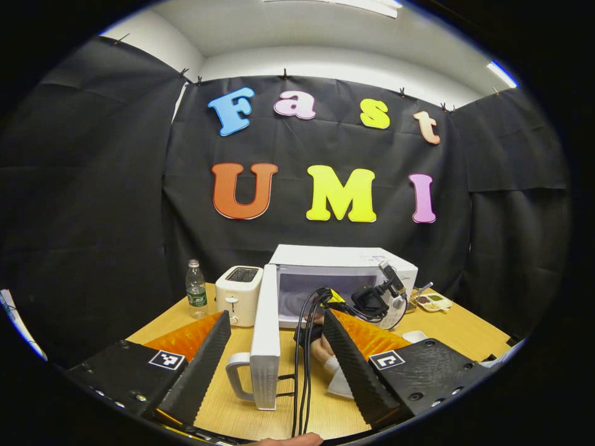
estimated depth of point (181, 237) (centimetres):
86.6
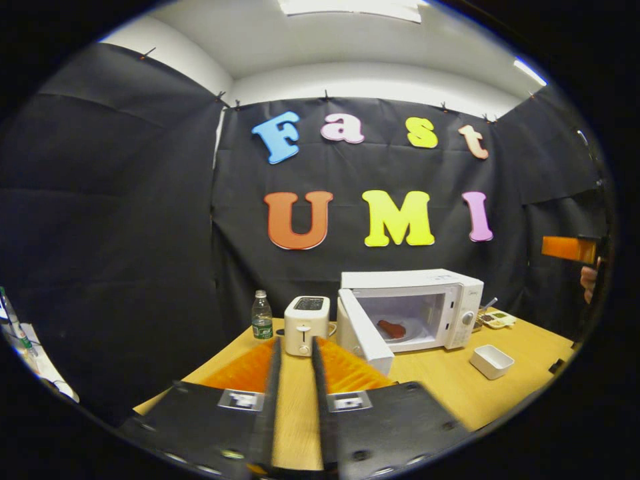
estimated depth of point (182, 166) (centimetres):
76.3
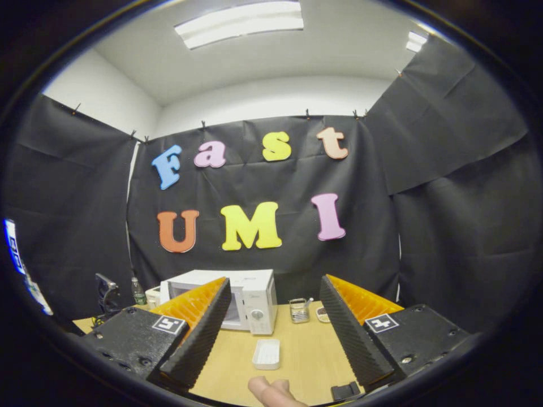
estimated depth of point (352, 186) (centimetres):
109.4
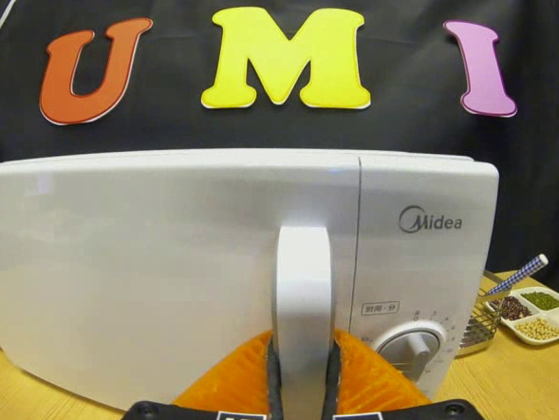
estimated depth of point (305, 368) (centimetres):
10.4
